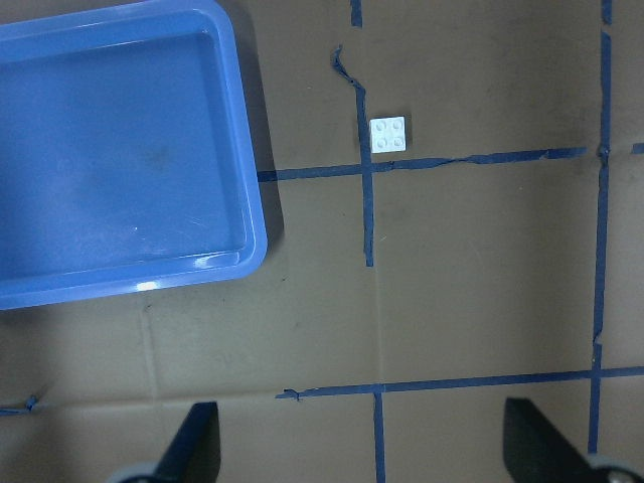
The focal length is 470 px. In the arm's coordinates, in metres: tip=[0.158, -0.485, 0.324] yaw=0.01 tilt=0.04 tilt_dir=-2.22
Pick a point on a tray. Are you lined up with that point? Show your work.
Tray: at (126, 161)
Going straight down, the gripper lands at: (343, 258)
Error right in the image ≈ -0.220 m
Error up in the image ≈ 0.103 m
Image right, in the arm's axes = (cos(yaw), sin(yaw)) = (cos(0.01), sin(0.01)) = (1.000, 0.010)
Image up, in the arm's axes = (-sin(yaw), cos(yaw)) = (-0.010, 1.000)
Move = error right × image right + error up × image up = -0.220 × (1.000, 0.010) + 0.103 × (-0.010, 1.000) = (-0.221, 0.101) m
Goal = tip + move = (0.158, -0.485) + (-0.221, 0.101) = (-0.063, -0.384) m
Distance to move = √((-0.221)² + 0.101²) = 0.243 m
Lined up (within 0.02 m)? 0.243 ≥ 0.02, so no
